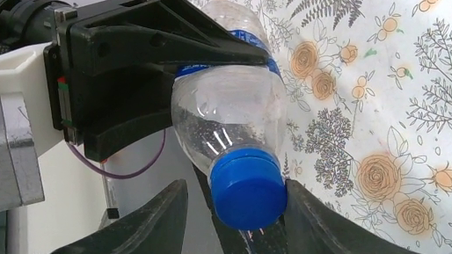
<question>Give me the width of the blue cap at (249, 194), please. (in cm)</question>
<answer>The width of the blue cap at (249, 194) is 2.9 centimetres.</answer>
